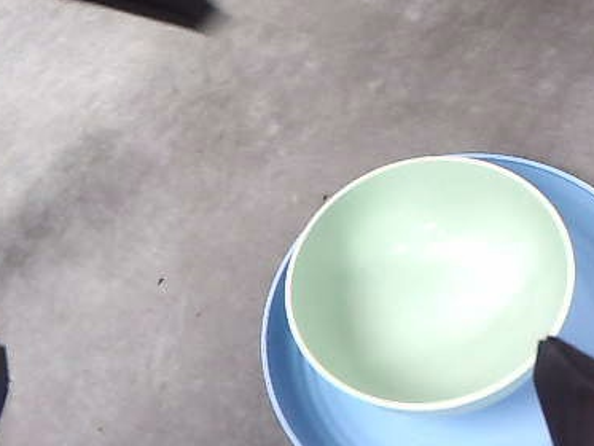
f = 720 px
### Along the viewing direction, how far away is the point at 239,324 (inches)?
17.0

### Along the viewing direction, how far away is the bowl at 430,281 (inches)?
15.6

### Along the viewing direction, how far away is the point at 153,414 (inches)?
16.4

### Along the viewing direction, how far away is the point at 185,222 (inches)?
19.4

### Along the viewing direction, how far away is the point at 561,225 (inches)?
13.3

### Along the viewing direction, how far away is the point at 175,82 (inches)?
23.0

